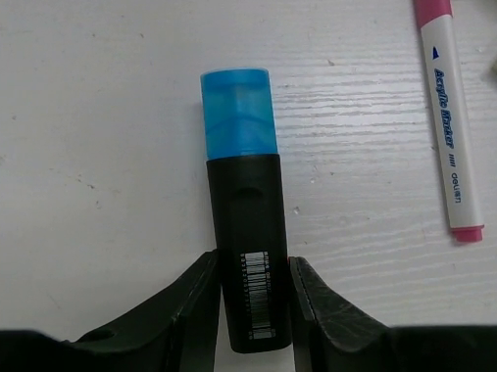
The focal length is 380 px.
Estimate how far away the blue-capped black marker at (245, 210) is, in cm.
14.5
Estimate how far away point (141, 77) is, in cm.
16.2
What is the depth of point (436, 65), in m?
0.156
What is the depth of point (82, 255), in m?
0.162
